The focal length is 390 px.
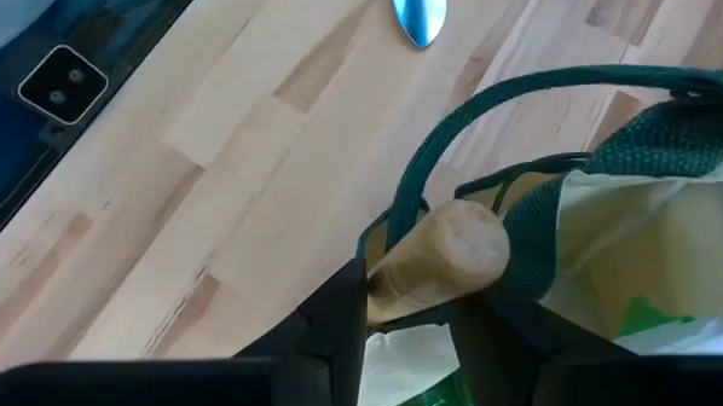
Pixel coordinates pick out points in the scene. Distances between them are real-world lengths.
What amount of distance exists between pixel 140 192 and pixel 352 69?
0.576ft

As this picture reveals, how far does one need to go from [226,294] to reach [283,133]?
0.384ft

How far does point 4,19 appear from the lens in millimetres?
477

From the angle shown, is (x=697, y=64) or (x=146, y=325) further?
(x=697, y=64)

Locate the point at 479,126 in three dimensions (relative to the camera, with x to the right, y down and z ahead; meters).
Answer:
(0.084, -0.055, 0.277)

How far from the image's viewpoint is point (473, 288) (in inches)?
3.14

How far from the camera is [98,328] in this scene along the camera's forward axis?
0.257m

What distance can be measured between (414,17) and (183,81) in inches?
7.08

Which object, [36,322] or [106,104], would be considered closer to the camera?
[36,322]

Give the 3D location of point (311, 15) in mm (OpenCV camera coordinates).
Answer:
(-39, -147, 307)

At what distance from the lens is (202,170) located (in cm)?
28.0

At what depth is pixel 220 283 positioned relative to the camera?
0.260 metres

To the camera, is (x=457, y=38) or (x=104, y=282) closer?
(x=104, y=282)

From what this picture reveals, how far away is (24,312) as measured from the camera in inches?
10.33

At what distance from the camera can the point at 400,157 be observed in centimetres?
27.5

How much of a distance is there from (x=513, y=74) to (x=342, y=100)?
0.128m

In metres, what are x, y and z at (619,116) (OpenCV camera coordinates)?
(0.186, -0.062, 0.274)

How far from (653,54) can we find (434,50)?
0.537 ft

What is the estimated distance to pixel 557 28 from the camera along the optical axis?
0.964 feet

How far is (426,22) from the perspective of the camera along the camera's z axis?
29.1 centimetres

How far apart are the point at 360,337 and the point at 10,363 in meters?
0.291
